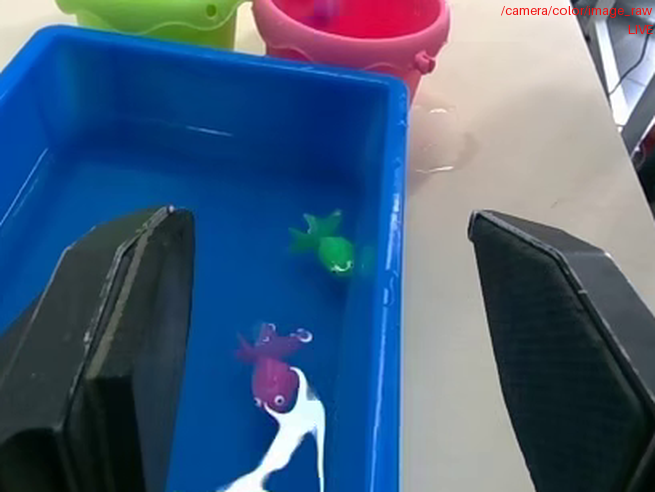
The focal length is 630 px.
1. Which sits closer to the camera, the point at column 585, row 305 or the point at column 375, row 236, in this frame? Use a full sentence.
Looking at the point at column 585, row 305 and the point at column 375, row 236, what sits nearer the lens is the point at column 585, row 305.
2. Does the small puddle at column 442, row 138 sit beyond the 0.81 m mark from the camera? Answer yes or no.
No
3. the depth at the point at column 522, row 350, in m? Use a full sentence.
In this image, the depth of the point at column 522, row 350 is roughly 0.083 m.
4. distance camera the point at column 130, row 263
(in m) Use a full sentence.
The camera's distance to the point at column 130, row 263 comes out to 0.071 m.
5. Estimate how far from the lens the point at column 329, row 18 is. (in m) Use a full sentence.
Relative to the camera, the point at column 329, row 18 sits at a depth of 0.402 m.
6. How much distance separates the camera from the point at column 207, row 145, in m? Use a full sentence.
The point at column 207, row 145 is at a depth of 0.347 m.
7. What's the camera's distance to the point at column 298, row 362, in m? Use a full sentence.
The point at column 298, row 362 sits 0.273 m from the camera.
